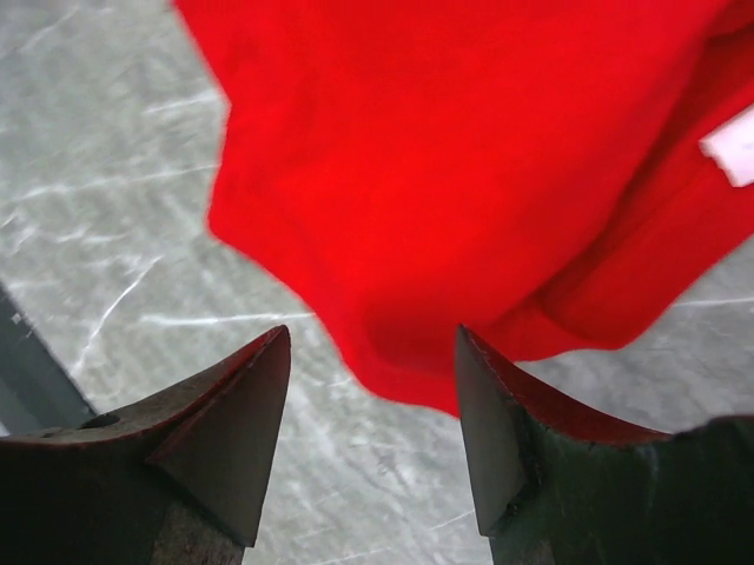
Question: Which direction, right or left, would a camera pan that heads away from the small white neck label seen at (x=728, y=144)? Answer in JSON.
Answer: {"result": "left"}

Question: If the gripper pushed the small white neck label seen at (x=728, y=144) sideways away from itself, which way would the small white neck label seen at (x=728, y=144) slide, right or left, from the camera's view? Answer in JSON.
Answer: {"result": "right"}

